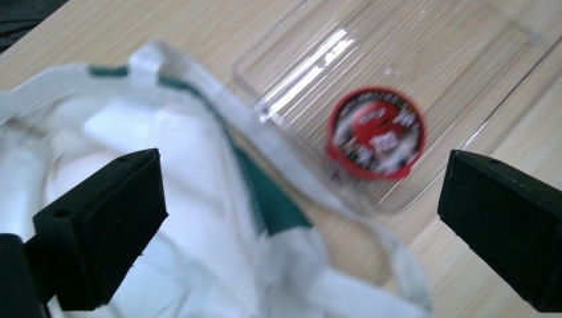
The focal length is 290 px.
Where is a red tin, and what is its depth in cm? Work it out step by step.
Location: (374, 133)
Edges: (328, 134), (424, 134)
Span in the image = 424 - 328 = 96 px
Actual span ≈ 7.2 cm
Depth = focal length · actual span / span in the image = 290 · 7.2 / 96 = 21.8 cm
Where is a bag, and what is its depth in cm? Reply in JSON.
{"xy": [204, 198], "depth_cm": 23.9}
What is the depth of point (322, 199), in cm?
26.2
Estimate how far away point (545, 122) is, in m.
0.264
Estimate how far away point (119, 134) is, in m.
0.246
